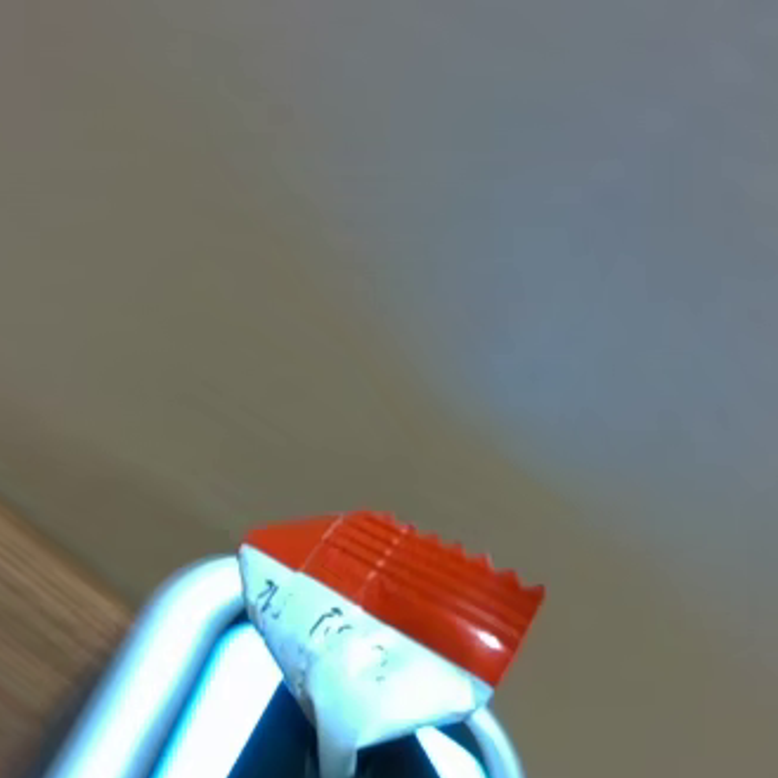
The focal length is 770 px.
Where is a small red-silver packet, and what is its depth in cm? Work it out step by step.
Pixel: (386, 613)
Edges: (291, 691), (531, 618)
Span in pixels = sqrt((531 - 291)^2 + (691 - 618)^2) = 251 px
Physical span ≈ 2.6 cm
Depth = focal length * physical span / span in pixels = 770 * 2.6 / 251 = 8.0 cm
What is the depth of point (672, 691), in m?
0.20
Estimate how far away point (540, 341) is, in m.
0.16
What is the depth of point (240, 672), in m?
0.13
